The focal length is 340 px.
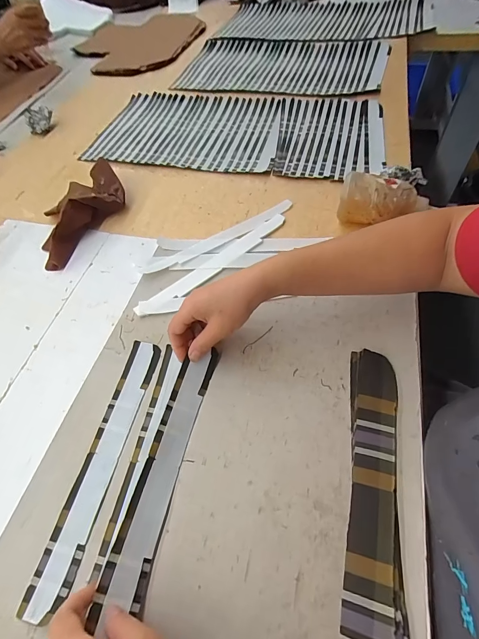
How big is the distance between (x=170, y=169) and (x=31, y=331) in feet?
1.194

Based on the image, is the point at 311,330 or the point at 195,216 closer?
the point at 311,330

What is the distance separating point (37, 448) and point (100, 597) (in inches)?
6.40

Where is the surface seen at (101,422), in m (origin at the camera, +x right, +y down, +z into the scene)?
(-0.149, 0.112, 0.362)

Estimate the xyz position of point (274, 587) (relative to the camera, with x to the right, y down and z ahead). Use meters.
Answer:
(0.028, 0.217, 0.272)

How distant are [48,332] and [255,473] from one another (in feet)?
1.042

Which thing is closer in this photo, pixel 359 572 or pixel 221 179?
pixel 359 572

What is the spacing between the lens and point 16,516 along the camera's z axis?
321 millimetres

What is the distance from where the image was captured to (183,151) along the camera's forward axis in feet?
2.079

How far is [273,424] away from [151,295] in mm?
241

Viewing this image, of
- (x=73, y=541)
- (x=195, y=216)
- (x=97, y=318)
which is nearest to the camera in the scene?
(x=73, y=541)

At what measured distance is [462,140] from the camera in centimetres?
120.5

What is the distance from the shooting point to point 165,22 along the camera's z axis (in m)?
1.023

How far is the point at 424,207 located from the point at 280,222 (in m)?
0.194

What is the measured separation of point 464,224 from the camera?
30.5 centimetres

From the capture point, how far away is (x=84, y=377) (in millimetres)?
394

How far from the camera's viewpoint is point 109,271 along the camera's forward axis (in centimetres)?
48.8

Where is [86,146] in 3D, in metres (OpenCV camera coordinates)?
(-0.311, -0.350, 0.680)

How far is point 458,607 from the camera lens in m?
0.218

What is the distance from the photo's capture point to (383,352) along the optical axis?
37.2 cm

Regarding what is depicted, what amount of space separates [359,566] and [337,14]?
4.190 ft

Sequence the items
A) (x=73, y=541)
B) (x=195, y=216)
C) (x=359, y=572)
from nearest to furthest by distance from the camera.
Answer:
(x=359, y=572), (x=73, y=541), (x=195, y=216)

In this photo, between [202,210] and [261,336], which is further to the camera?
[202,210]
